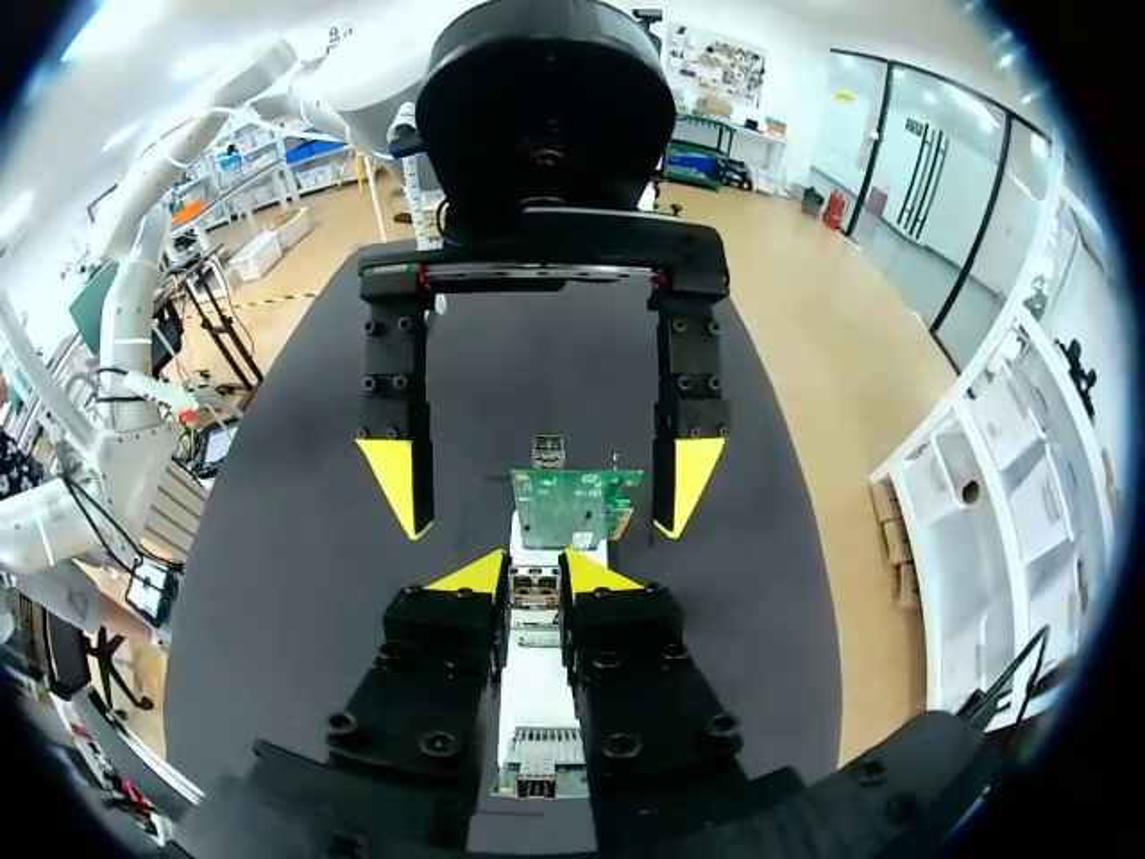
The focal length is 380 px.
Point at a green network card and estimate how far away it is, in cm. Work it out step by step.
Pixel: (576, 503)
Opposite edges: (516, 509), (632, 509)
Size in pixels = 632 − 516 = 116 px
True size ≈ 6.8 cm
Distance from the camera = focal length × true size / size in pixels = 380 × 6.8 / 116 = 22.3 cm
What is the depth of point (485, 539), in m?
0.307
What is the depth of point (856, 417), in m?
1.310
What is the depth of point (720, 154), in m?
2.916
